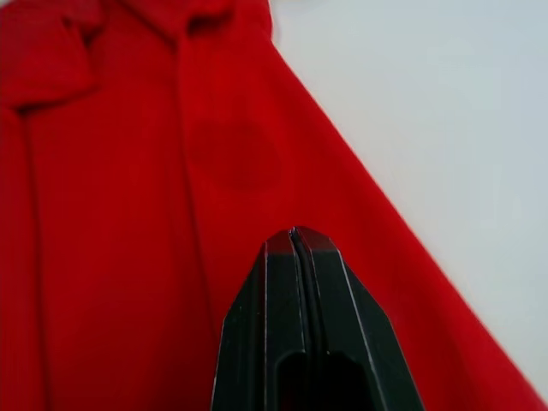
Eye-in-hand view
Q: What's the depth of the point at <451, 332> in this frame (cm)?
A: 9.1 centimetres
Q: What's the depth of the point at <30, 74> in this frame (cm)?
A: 19.3 centimetres
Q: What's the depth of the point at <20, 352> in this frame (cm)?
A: 11.0 centimetres
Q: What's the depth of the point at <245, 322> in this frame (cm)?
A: 6.1 centimetres
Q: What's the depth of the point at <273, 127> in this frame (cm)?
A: 14.5 centimetres
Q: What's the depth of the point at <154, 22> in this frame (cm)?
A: 21.3 centimetres
